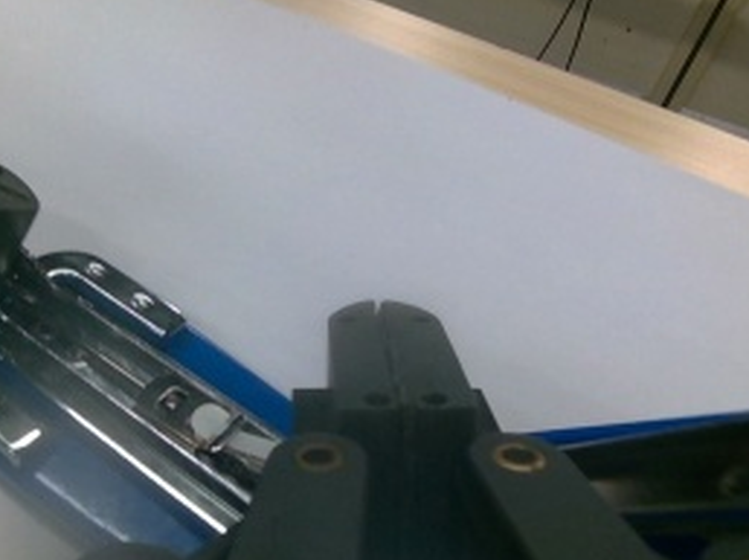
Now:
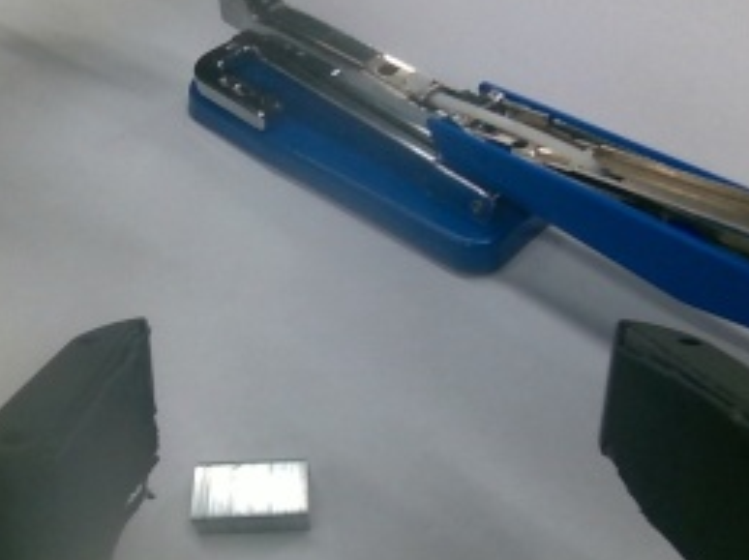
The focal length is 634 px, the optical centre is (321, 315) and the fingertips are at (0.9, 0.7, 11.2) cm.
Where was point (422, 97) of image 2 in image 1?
[215, 446]
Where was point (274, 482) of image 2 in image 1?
out of view
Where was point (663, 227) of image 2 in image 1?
out of view
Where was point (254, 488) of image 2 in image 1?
out of view
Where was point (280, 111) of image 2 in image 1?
[38, 440]
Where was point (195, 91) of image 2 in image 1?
out of view
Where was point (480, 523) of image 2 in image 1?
out of view
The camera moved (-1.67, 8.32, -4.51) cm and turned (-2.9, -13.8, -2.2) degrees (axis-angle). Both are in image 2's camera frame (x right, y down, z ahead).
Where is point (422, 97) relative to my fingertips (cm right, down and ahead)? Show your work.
In image 1: (215, 446)
Lens distortion: small
Without the rotation = (215, 446) rotated by (2.9, 13.8, 2.2) degrees = (365, 410)
Disparity in y = 410 - 97 = 313 px
Pixels from centre = 410 - 315 = 95 px
Depth = (focal length * move down - pixels from centre * move ahead) / disparity = (634 * 8.32 - 95 * (-4.51)) / 313 = (5274.88 - (-428.45)) / 313 = 5703.33 / 313 = 18.2 cm
Right of the camera = (x - centre x) * depth / focal length = (422 - 321) * 18.2 / 634 = 2.9 cm
Down from the camera = (y - centre y) * depth / focal length = (97 - 315) * 18.2 / 634 = -6.3 cm
Offset = (right, down, depth) - fingertips = (2.9, -6.3, 18.2) - (0.9, 0.7, 11.2) = (2.0, -7.0, 7.0) cm
Is that point where the fingertips would close? no
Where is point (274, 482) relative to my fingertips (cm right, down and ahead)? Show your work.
In image 1: out of view, so can't triangulate
Depth ~ 13.1 cm
Right of the camera = (x - centre x) * depth / focal length = (274 - 321) * 13.1 / 634 = -1.0 cm
Down from the camera = (y - centre y) * depth / focal length = (482 - 315) * 13.1 / 634 = 3.5 cm
Offset = (right, down, depth) - fingertips = (-1.0, 3.5, 13.1) - (0.9, 0.7, 11.2) = (-1.9, 2.8, 1.9) cm
Is that point where the fingertips would close? no
